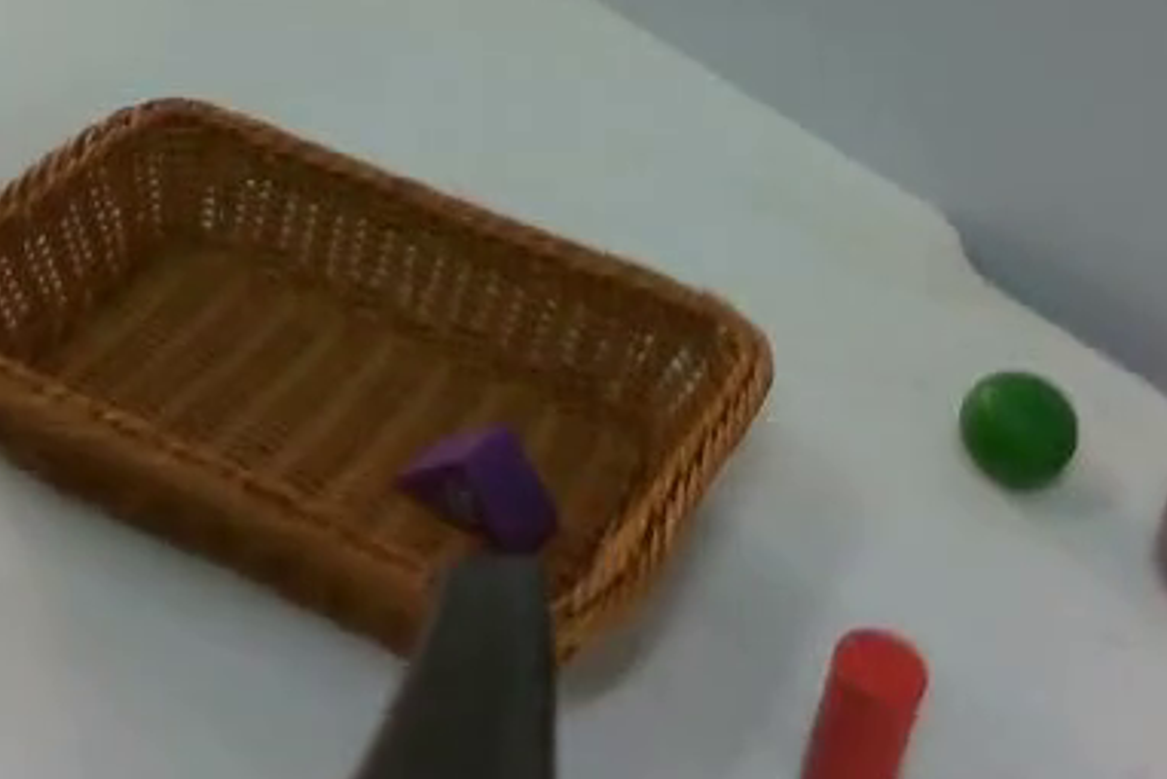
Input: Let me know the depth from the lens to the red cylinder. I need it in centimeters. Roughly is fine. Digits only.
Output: 57
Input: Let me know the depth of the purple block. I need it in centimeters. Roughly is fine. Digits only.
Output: 66
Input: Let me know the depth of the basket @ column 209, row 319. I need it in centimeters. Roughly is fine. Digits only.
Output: 77
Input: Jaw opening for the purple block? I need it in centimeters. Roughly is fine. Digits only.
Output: 4
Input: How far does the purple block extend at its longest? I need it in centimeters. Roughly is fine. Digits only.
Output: 6
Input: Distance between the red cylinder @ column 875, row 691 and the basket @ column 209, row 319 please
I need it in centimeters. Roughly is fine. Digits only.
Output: 32
